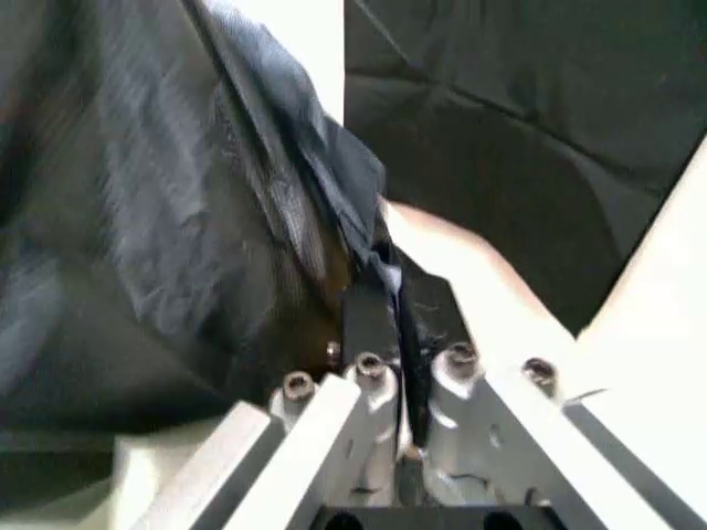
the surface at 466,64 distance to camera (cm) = 31.6
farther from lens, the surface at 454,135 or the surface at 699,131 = surface at 454,135
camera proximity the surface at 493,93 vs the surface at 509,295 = surface at 493,93
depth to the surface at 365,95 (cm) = 38.6
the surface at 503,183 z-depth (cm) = 33.9
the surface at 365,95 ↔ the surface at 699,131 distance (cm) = 27.3
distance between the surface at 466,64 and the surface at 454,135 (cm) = 5.3
